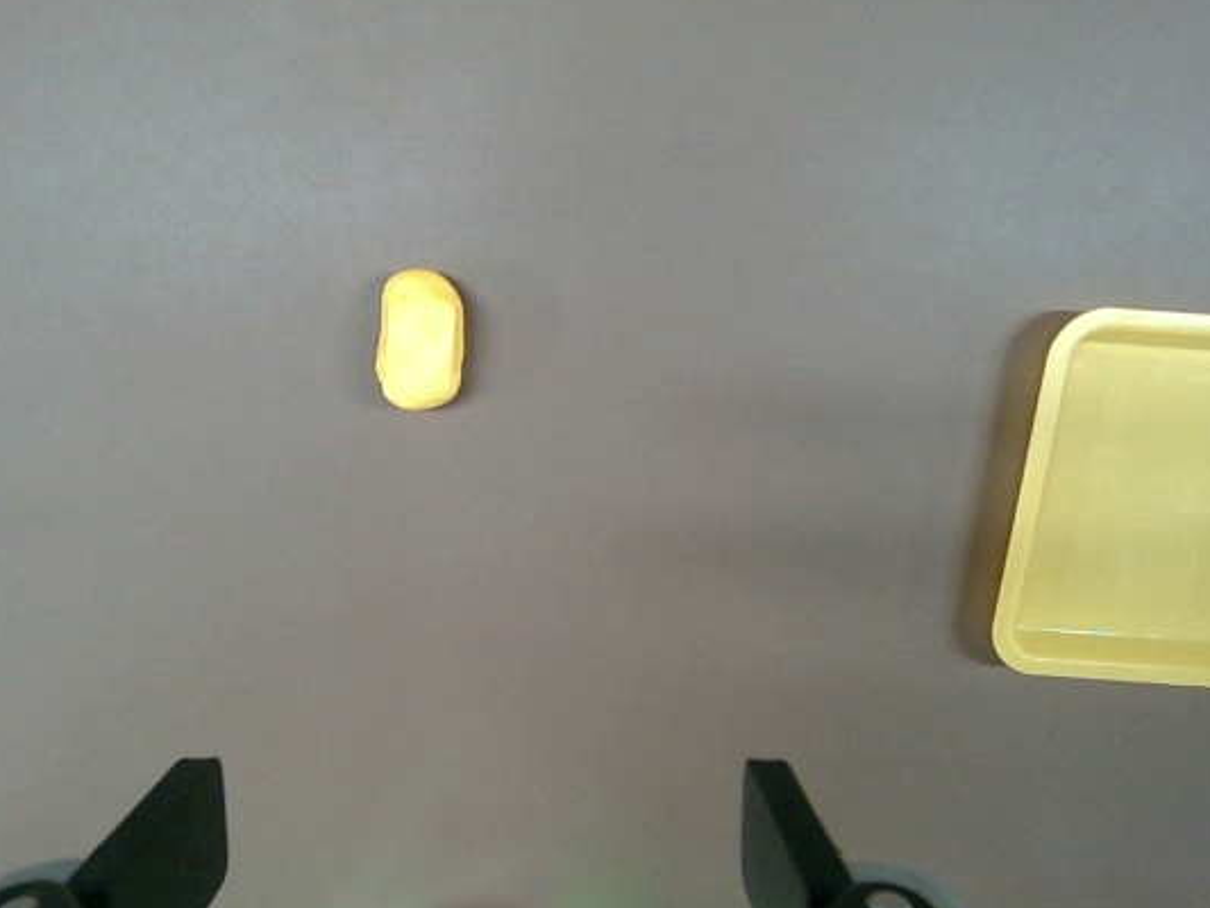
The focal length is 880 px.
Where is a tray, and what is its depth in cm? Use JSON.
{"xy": [1131, 573], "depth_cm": 63.2}
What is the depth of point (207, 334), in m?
0.605
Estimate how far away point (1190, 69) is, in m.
0.555
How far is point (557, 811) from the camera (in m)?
0.682
